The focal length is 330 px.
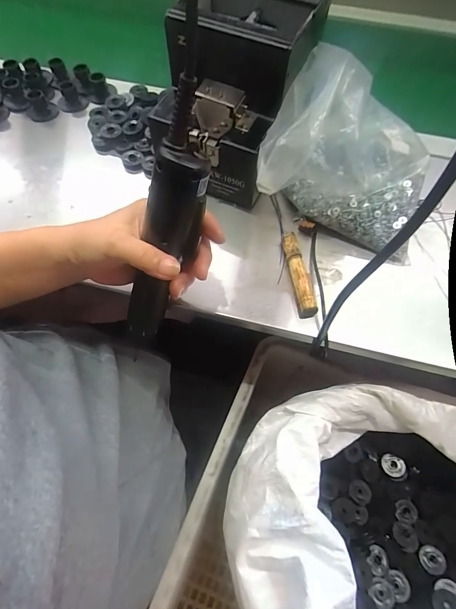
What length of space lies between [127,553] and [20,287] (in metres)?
0.247

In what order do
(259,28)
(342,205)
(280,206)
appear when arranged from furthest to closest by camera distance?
(280,206)
(342,205)
(259,28)

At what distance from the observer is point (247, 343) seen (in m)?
0.465

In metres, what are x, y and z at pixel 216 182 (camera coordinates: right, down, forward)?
(-0.013, -0.140, 0.378)

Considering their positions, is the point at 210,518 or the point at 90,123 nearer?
the point at 90,123

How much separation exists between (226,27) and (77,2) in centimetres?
52.2

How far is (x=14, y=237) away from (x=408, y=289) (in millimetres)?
407

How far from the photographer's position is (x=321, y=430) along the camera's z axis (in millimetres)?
343

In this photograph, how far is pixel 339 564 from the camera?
0.927ft

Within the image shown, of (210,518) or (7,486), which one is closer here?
(7,486)

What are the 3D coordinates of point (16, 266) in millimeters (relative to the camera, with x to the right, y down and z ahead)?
(-185, -33, 288)

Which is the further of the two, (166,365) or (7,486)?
(166,365)

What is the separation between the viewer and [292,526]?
29.8 cm

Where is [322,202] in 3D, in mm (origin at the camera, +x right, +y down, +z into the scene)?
(104, -113, 364)

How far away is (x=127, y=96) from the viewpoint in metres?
0.464

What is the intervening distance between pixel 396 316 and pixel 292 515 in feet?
0.831

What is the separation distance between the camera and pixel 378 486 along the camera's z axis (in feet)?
1.342

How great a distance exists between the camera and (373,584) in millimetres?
351

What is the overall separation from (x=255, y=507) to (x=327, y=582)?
0.269ft

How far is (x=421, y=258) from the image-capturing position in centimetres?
36.2

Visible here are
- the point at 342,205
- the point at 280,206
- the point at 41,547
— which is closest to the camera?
the point at 41,547

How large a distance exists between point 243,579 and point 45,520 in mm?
233

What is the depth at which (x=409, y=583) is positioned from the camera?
0.360 m
